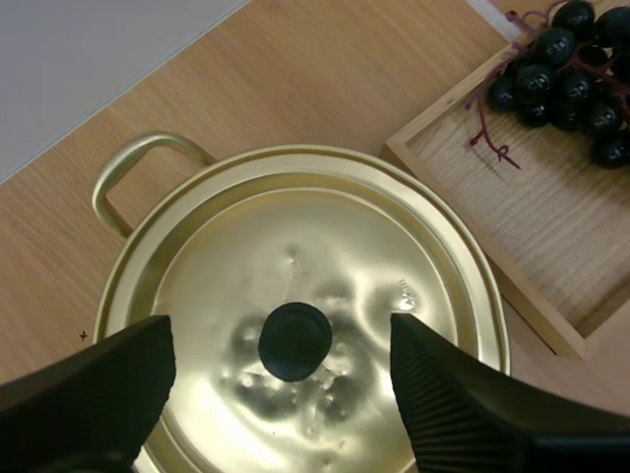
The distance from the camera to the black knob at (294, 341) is 13cm.
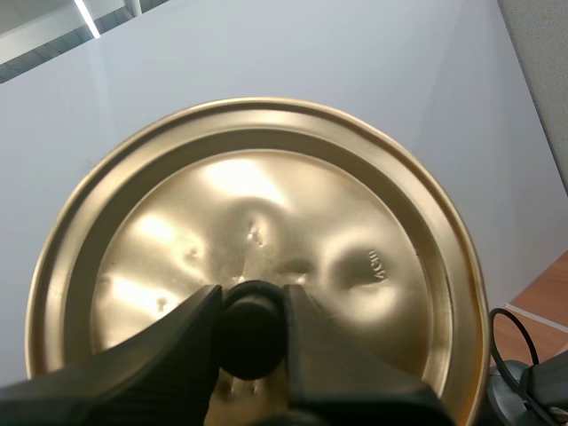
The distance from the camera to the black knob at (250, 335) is 11cm.
